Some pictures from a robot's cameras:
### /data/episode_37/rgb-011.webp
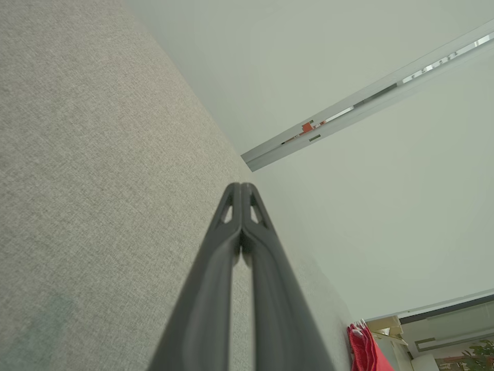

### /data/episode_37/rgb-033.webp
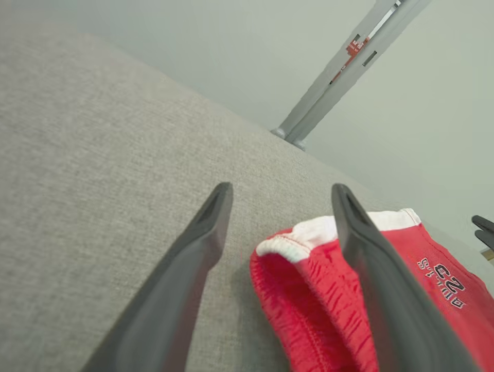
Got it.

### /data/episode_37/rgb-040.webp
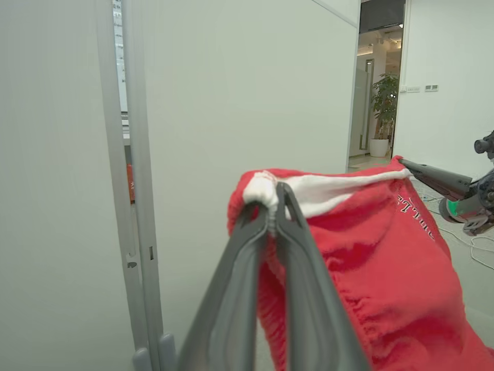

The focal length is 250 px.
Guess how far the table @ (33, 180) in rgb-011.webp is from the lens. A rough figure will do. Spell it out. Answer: Fifteen centimetres
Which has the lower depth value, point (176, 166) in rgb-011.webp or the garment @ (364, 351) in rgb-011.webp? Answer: Point (176, 166) in rgb-011.webp
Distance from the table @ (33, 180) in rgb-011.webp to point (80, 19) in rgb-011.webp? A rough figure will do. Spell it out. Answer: Twenty centimetres
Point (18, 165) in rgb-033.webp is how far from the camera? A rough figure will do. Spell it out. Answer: Thirteen centimetres
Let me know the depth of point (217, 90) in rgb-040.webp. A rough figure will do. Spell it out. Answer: Sixty-seven centimetres
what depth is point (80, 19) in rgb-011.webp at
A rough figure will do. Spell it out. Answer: Twenty-four centimetres
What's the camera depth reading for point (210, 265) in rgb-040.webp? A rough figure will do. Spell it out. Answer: Seventy-five centimetres
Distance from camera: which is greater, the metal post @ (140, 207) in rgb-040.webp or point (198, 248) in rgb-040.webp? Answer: Point (198, 248) in rgb-040.webp
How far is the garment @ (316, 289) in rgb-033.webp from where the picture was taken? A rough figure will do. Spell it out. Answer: Eleven centimetres
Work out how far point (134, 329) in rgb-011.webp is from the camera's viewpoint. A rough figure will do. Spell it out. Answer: Seventeen centimetres
